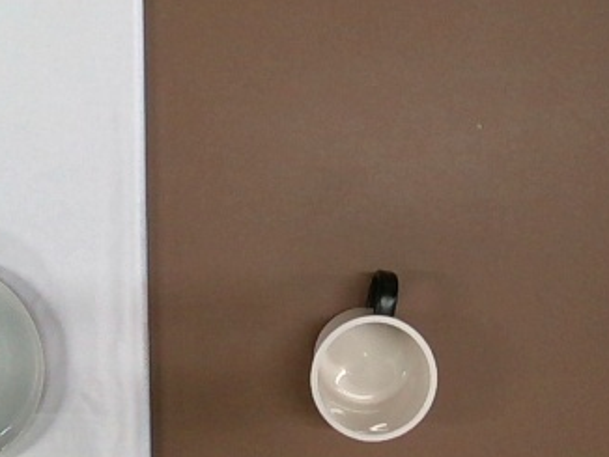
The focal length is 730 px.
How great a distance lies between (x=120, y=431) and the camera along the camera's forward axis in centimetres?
62.3

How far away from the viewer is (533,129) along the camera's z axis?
61.1 cm

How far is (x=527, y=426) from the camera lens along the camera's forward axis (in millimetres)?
620

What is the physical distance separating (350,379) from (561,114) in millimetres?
287

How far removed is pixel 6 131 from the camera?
2.018ft

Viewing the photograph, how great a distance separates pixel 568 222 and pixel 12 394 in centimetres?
49.9

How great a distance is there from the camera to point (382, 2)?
60.9cm

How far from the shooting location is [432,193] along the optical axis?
614 millimetres

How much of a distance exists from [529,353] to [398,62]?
27.3 cm

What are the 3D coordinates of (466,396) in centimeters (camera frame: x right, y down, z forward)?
(14.0, 14.6, 62.0)

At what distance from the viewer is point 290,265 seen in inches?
24.32

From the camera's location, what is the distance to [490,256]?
2.020ft

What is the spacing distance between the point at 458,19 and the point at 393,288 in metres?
0.23

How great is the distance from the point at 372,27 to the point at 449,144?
117 mm

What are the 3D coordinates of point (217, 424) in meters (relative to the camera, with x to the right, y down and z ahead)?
(-0.075, 0.171, 0.623)

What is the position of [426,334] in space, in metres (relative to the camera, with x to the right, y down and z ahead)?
(0.105, 0.092, 0.619)

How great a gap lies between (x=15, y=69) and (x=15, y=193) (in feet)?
0.34

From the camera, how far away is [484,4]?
608 millimetres
